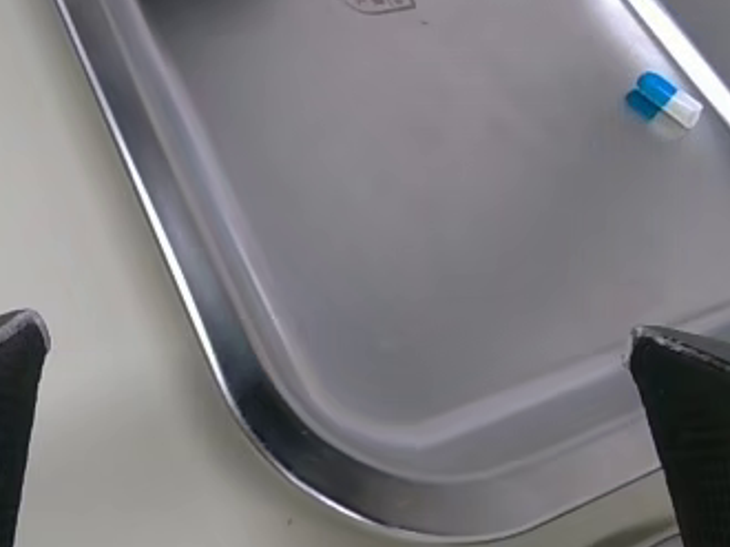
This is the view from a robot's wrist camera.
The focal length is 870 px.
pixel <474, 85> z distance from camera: 10.0 inches
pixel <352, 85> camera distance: 9.5 inches
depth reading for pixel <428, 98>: 9.7 inches
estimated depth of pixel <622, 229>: 9.5 inches
